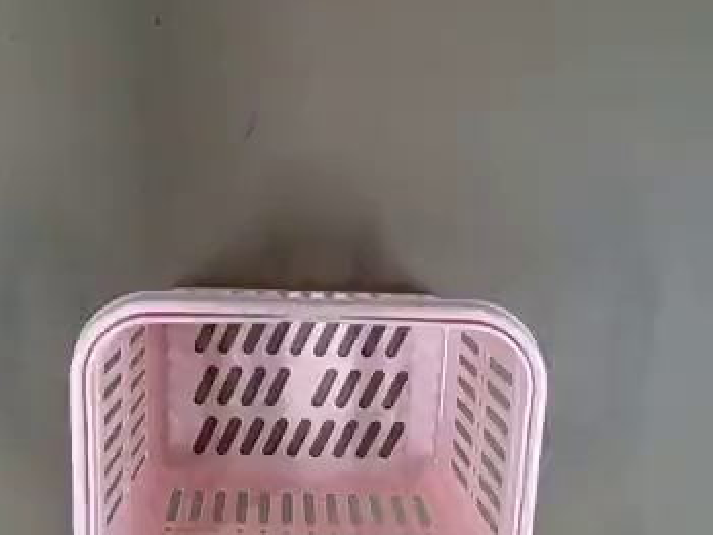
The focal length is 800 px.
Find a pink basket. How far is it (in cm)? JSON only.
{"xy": [296, 458], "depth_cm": 62.5}
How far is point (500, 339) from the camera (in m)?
0.467
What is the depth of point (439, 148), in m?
0.581
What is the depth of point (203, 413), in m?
0.618
